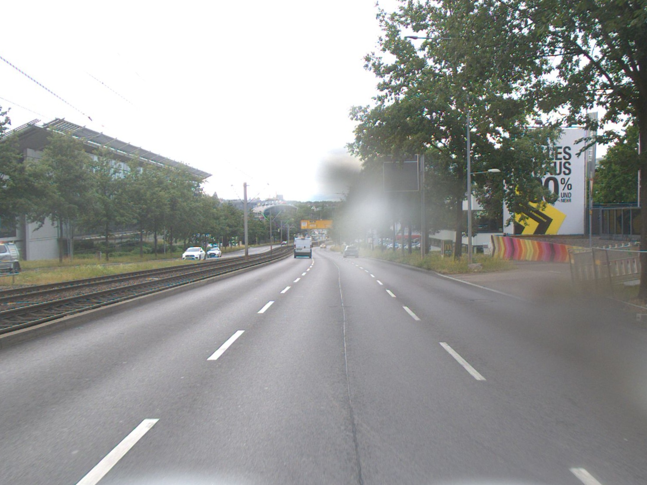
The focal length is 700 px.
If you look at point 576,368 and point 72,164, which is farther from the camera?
point 72,164

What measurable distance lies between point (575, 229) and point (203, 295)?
114ft

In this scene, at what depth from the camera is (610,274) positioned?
17.6 meters

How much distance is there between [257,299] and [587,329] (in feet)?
29.1

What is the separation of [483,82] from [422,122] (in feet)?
67.8

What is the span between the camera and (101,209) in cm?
6334

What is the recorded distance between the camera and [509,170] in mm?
36083

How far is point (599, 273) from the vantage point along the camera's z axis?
15.7 m

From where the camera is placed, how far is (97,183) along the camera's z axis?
247 ft

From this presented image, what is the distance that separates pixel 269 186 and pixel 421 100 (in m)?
37.2

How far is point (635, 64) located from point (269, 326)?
9172 millimetres

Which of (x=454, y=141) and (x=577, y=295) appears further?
(x=454, y=141)

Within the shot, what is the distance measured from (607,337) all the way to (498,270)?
2060 centimetres

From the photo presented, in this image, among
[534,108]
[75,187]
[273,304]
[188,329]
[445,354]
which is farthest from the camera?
[75,187]

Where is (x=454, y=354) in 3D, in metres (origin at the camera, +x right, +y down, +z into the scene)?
(1.80, 1.47, 9.54)

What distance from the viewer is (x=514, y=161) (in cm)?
3603

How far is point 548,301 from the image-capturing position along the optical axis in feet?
56.5

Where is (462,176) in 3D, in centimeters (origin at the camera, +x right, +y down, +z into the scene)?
(775, -350, 3874)

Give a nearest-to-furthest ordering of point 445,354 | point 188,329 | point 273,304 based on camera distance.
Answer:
point 445,354
point 188,329
point 273,304

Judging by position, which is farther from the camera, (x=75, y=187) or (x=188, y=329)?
(x=75, y=187)

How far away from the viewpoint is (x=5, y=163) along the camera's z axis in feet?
167

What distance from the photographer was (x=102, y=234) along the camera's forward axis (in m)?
75.1

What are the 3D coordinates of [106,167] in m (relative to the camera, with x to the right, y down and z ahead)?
(-23.43, -7.67, 76.05)
